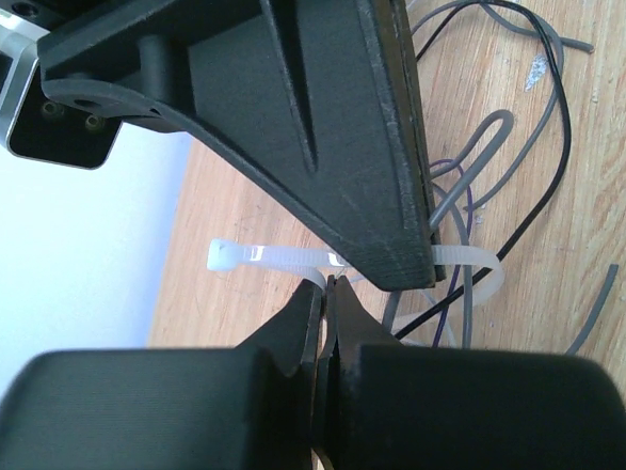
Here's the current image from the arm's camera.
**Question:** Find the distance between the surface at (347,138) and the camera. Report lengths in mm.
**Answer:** 96

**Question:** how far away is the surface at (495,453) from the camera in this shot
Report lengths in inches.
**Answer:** 1.1

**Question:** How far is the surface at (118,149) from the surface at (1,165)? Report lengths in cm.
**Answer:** 14.1

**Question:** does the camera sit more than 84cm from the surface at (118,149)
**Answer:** no

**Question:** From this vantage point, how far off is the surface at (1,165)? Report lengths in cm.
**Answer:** 53.4

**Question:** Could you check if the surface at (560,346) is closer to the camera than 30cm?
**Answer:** yes

